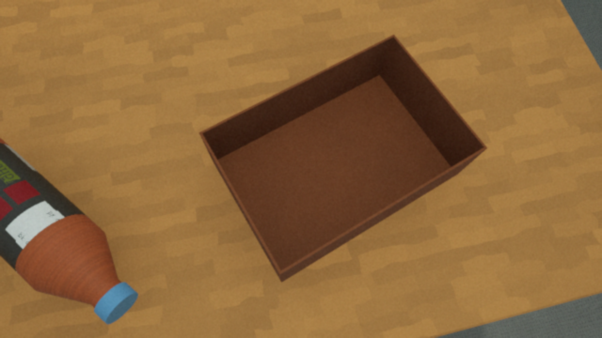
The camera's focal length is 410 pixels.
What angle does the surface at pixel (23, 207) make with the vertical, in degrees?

~72°

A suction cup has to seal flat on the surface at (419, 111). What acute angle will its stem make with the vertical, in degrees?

~90°

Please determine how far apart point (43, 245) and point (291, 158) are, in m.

~0.216m

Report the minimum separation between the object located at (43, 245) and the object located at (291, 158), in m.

~0.103m

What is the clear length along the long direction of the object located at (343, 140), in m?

~0.196m

